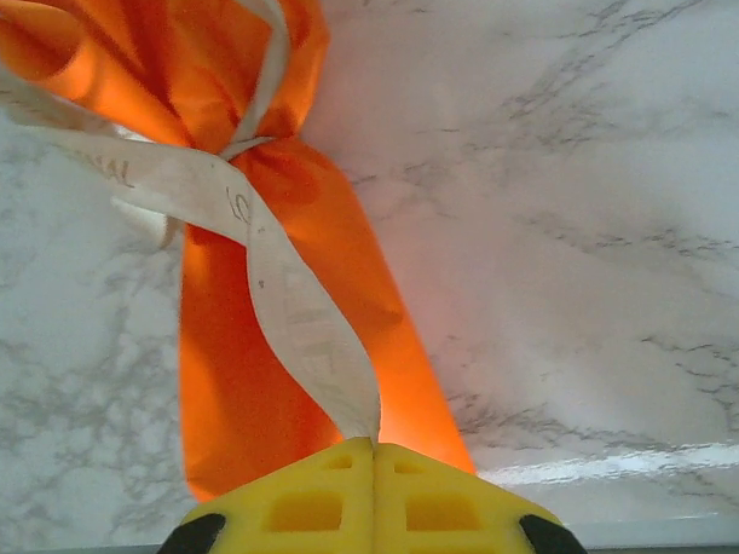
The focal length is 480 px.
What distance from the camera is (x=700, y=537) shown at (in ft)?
0.701

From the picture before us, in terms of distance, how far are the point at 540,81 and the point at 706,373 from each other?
0.159 m

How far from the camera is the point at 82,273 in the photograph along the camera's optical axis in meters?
0.406

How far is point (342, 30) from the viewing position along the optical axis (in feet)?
0.944

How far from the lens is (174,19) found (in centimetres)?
20.5

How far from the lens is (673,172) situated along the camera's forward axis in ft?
0.705

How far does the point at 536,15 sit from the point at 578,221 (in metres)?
0.107

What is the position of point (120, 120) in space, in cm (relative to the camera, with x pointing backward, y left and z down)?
(-19.7, 10.3, -6.5)

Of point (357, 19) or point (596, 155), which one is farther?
point (357, 19)

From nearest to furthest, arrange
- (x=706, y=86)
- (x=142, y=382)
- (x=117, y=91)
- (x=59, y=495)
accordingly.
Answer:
1. (x=117, y=91)
2. (x=706, y=86)
3. (x=142, y=382)
4. (x=59, y=495)

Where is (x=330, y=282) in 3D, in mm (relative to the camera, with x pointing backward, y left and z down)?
(-209, 17, 2)

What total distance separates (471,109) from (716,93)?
0.109 meters

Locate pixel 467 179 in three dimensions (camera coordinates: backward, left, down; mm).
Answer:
(-257, -53, -52)

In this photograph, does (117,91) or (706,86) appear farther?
(706,86)

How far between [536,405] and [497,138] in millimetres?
141

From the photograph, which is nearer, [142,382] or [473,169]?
[473,169]

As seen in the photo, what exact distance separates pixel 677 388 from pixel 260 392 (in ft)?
0.629

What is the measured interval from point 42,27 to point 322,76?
15.3 cm

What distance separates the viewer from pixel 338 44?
289 millimetres

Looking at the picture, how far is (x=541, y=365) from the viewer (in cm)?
24.3

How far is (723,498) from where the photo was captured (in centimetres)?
20.9

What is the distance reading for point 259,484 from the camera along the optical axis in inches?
2.86

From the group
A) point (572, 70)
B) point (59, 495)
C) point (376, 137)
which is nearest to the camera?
point (572, 70)
